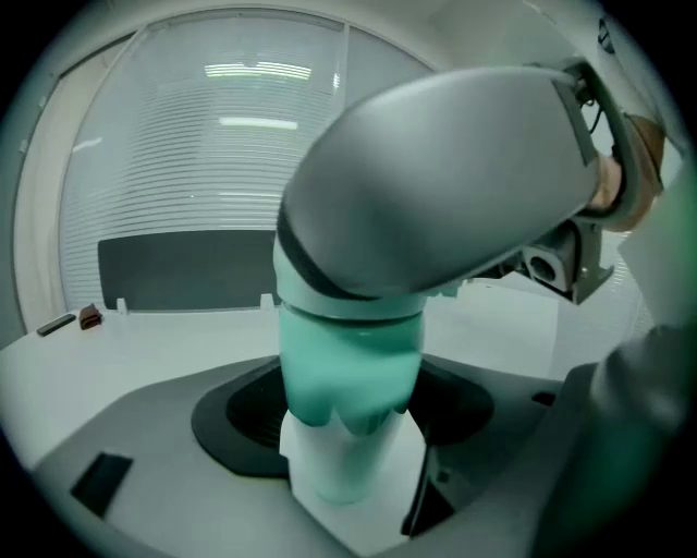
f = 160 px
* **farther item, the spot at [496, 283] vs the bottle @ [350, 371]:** the spot at [496, 283]
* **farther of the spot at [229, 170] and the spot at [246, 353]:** the spot at [229, 170]
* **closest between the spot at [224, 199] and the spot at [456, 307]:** the spot at [224, 199]
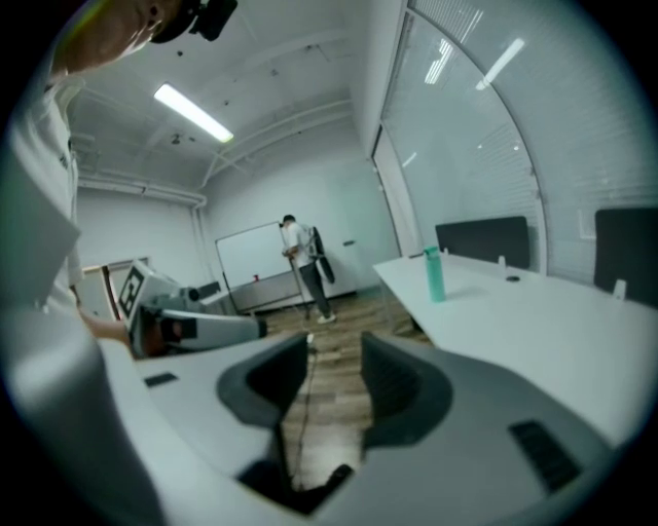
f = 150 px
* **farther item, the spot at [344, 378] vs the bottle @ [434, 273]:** the spot at [344, 378]
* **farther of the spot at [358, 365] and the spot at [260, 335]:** the spot at [358, 365]
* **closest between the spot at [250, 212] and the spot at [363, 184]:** the spot at [363, 184]
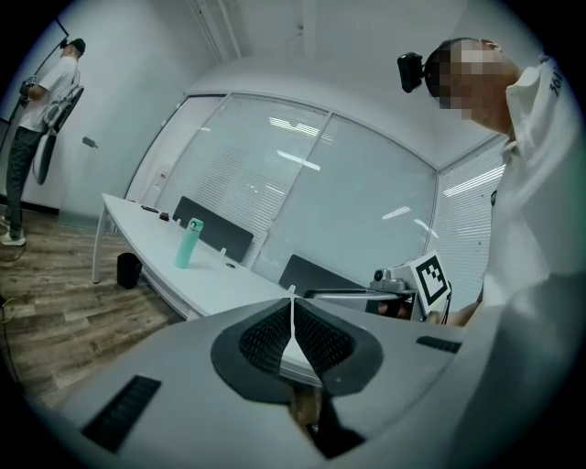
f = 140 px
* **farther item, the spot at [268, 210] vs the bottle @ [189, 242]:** the spot at [268, 210]
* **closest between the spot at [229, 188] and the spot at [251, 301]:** the spot at [251, 301]
